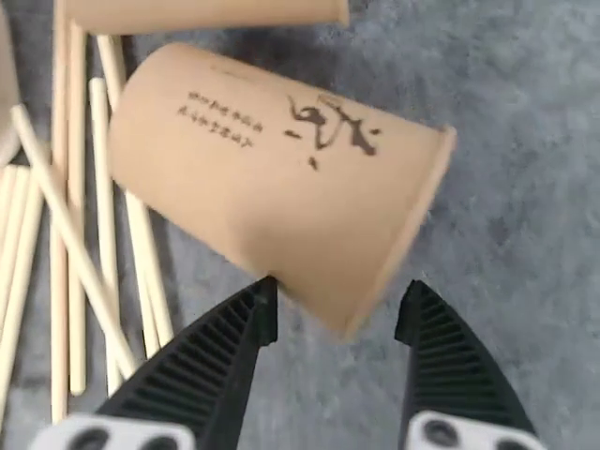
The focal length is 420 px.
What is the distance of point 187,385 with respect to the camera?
87mm

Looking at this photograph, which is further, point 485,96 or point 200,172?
point 485,96

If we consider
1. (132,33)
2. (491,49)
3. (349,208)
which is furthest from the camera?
(491,49)

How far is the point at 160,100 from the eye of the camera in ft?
0.394

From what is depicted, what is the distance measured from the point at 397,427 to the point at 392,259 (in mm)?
106

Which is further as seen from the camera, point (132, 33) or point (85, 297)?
point (85, 297)

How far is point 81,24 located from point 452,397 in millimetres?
152

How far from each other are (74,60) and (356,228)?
0.451 ft

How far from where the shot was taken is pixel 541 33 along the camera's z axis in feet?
0.548

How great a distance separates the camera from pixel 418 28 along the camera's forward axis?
16.7 cm

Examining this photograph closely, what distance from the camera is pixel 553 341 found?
0.175 meters

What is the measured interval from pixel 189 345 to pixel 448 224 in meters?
0.116

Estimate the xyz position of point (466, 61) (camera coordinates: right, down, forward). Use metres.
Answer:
(0.062, -0.065, 0.168)

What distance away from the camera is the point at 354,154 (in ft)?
0.355

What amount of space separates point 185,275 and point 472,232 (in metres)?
0.119

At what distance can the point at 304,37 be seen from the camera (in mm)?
168

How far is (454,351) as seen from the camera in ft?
0.324

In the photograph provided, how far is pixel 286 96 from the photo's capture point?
11.8cm

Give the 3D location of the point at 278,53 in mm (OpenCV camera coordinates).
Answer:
(-12, -68, 168)

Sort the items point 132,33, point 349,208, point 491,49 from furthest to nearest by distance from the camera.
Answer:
point 491,49 > point 132,33 > point 349,208

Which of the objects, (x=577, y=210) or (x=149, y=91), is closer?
(x=149, y=91)

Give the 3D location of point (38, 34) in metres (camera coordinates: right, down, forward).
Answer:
(-0.108, -0.077, 0.169)

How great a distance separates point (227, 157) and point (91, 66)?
0.096 metres
